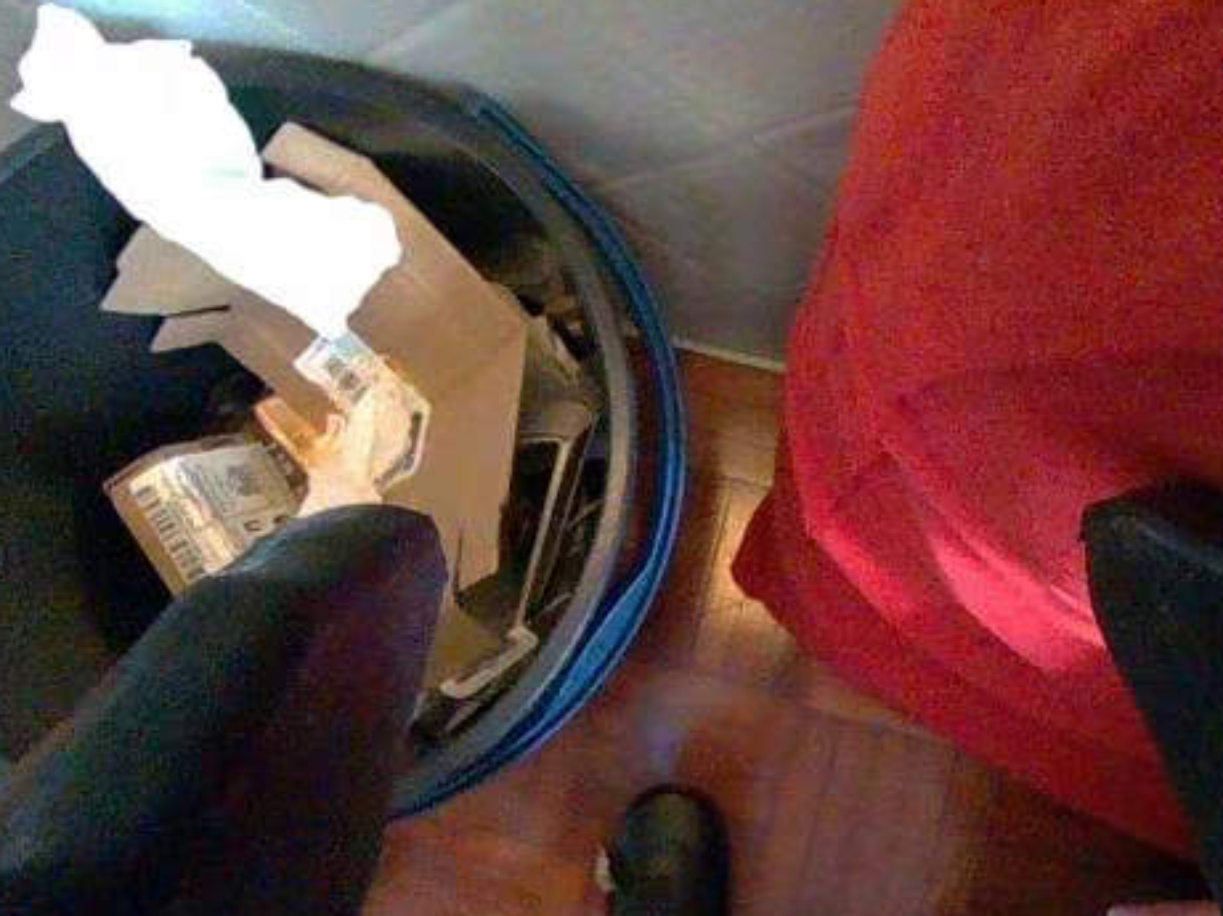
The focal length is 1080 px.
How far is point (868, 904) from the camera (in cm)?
61.7
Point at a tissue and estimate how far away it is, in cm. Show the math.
Location: (149, 118)
Endpoints: (146, 223), (237, 115)
Size in the image = √((237 - 146)² + (223 - 115)²) = 141 px
True size ≈ 5.6 cm
Distance = focal length · true size / size in the image = 1080 · 5.6 / 141 = 42.9 cm
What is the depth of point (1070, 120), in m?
0.086
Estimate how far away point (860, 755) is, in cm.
62.2
